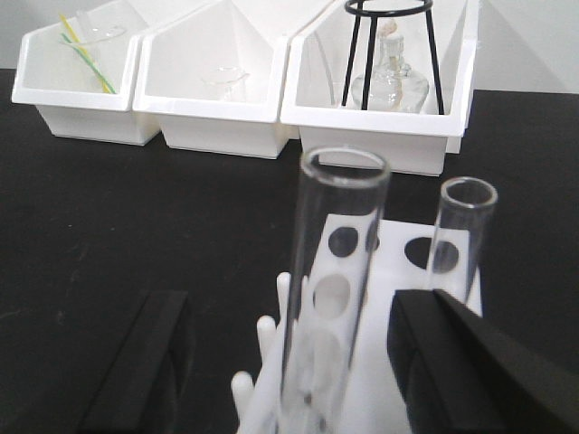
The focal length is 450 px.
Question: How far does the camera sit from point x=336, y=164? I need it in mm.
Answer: 115 millimetres

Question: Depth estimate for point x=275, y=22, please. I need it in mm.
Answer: 584 millimetres

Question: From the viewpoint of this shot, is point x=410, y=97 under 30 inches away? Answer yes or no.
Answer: Yes

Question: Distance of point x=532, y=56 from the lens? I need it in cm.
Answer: 52.3 centimetres

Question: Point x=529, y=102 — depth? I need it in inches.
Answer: 20.5 inches

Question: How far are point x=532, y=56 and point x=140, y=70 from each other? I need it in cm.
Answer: 43.6 centimetres

